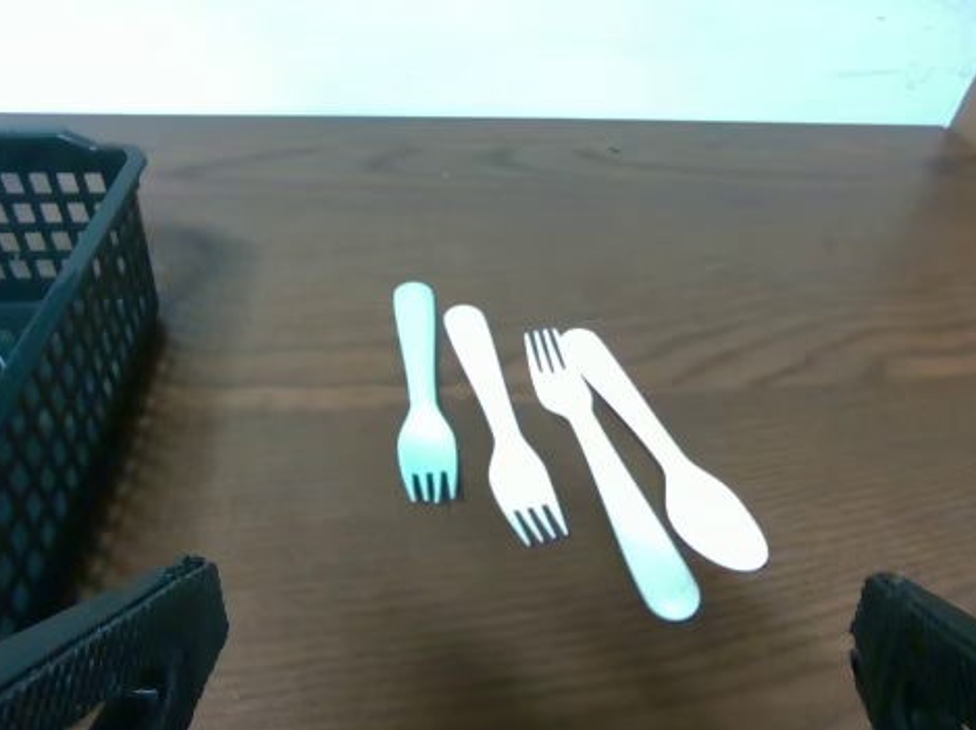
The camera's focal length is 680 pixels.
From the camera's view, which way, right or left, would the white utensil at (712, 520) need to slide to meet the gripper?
left
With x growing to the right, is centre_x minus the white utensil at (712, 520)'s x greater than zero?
no
